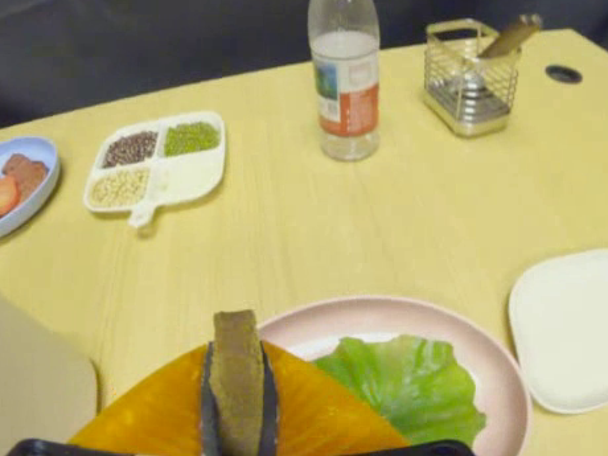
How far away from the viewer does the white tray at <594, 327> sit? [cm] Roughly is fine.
Approximately 27 cm.
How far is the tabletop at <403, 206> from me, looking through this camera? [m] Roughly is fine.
Approximately 0.38 m.
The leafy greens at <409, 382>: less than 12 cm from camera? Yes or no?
No.
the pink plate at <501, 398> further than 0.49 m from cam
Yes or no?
No.
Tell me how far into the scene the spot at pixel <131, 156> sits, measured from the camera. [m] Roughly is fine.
Approximately 0.44 m.
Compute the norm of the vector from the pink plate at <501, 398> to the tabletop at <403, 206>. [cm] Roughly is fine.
Approximately 22 cm.
